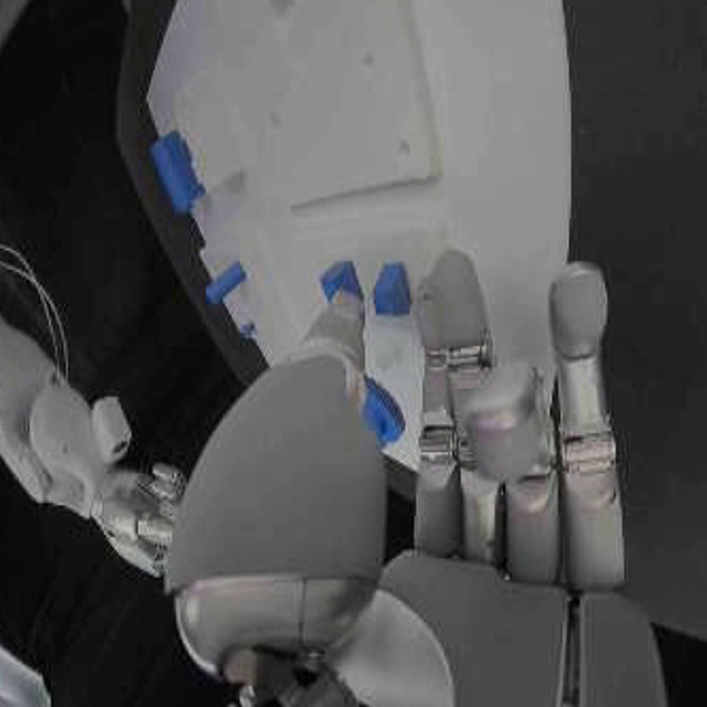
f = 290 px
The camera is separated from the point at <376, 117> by 4.6 in.
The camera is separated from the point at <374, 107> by 4.5 in.
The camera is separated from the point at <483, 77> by 3.4 in.
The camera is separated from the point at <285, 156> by 6.4 in.
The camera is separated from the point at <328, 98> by 4.9 in.
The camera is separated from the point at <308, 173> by 6.2 in.
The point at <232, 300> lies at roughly 13.3 in from the camera.
